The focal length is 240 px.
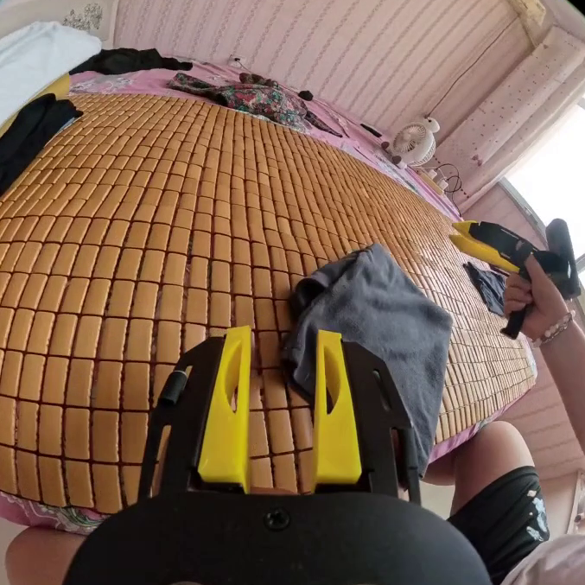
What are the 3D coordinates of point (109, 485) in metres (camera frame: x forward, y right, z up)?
(0.114, -0.144, -0.144)

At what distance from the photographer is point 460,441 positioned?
0.358 meters

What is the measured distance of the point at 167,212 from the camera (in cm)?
29.3

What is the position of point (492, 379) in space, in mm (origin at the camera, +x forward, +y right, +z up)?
(479, 527, -206)

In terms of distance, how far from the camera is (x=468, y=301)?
2.057ft

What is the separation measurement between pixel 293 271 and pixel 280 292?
43 millimetres

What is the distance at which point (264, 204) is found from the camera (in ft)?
1.324

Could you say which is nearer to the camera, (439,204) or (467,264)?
(467,264)

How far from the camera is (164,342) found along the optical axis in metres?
0.204

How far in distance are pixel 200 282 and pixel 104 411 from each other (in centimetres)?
16.4

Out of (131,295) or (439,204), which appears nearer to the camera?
(131,295)

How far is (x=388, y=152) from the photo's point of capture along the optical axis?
4.061 feet

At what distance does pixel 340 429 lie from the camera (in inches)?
2.69

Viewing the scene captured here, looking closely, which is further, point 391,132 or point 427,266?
point 391,132

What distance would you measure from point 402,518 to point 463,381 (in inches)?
19.87

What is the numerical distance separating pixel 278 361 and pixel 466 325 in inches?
21.67

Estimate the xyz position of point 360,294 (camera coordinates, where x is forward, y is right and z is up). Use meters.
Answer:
(0.366, 0.105, -0.001)

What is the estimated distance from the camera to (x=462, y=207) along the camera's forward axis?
1749 millimetres

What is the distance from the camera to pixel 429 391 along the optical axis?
12.83 inches

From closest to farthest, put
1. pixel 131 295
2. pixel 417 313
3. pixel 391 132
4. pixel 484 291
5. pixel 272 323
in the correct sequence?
pixel 131 295, pixel 272 323, pixel 417 313, pixel 484 291, pixel 391 132

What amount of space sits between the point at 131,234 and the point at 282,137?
58.3 cm

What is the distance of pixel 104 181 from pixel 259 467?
431 millimetres

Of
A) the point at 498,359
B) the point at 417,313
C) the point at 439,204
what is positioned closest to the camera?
the point at 417,313
